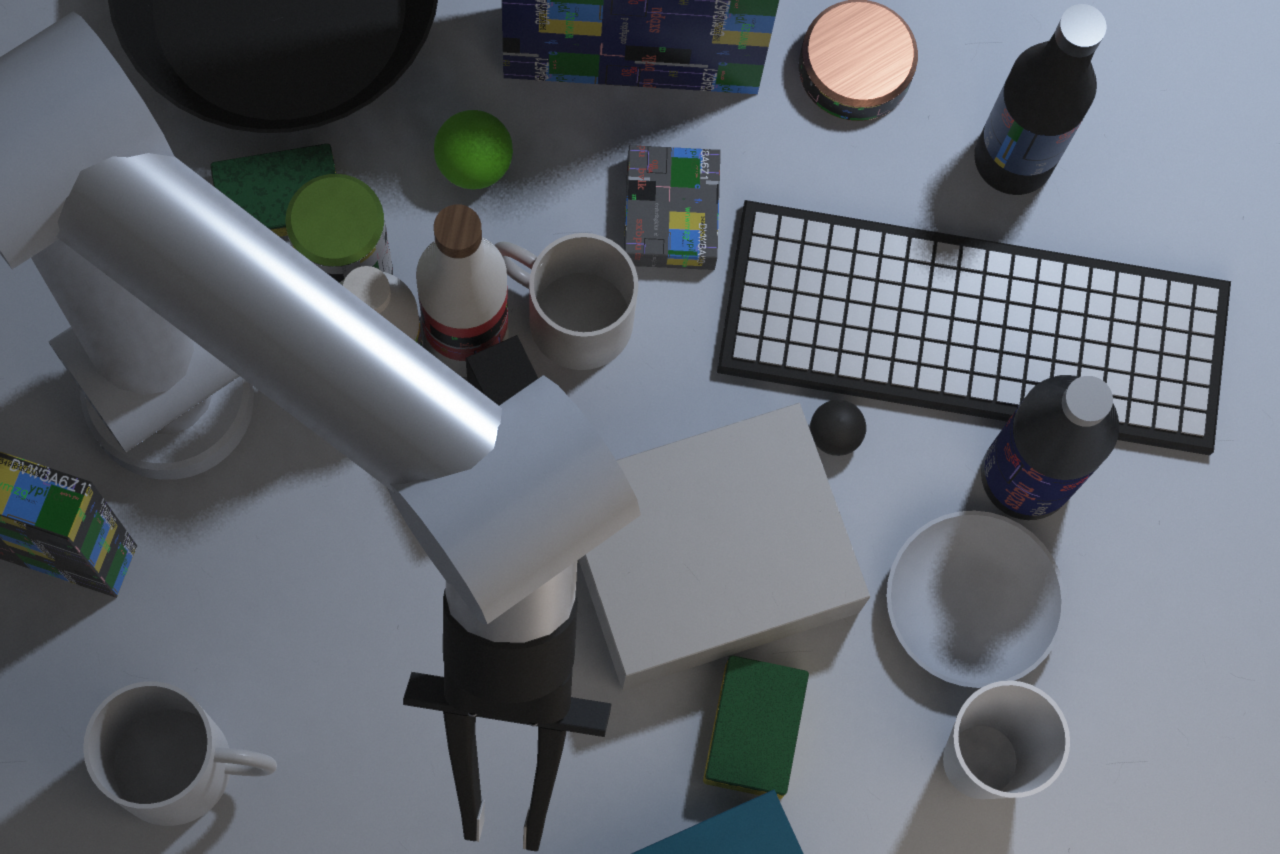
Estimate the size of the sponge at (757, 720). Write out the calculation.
Actual size ~ 8.9 cm
Endpoints: (744, 791), (769, 663)
Size in the image = sqrt((769 - 744)**2 + (791 - 663)**2) = 130 px
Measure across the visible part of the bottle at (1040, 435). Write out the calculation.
Actual size ~ 6.4 cm
Endpoints: (1014, 412), (1087, 477)
Size in the image = sqrt((1087 - 1014)**2 + (477 - 412)**2) = 98 px
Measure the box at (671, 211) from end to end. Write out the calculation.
Actual size ~ 8.8 cm
Endpoints: (670, 267), (674, 147)
Size in the image = sqrt((674 - 670)**2 + (267 - 147)**2) = 120 px
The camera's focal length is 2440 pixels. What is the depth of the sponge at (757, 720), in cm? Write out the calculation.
Distance = focal length * actual size / size in the image = 2440 * 8.9 / 130 = 167.0 cm
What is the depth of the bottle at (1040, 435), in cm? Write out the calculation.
Distance = focal length * actual size / size in the image = 2440 * 6.4 / 98 = 159.3 cm
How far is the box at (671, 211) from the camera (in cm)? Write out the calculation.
Distance = focal length * actual size / size in the image = 2440 * 8.8 / 120 = 178.9 cm
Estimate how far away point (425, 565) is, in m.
1.698
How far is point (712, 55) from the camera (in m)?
1.738
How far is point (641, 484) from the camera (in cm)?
165.8
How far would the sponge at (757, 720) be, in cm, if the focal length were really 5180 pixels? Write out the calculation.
Distance = focal length * actual size / size in the image = 5180 * 8.9 / 130 = 354.6 cm
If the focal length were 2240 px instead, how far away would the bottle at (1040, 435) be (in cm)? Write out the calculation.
Distance = focal length * actual size / size in the image = 2240 * 6.4 / 98 = 146.3 cm
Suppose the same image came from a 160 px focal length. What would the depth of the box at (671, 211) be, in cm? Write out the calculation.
Distance = focal length * actual size / size in the image = 160 * 8.8 / 120 = 11.7 cm
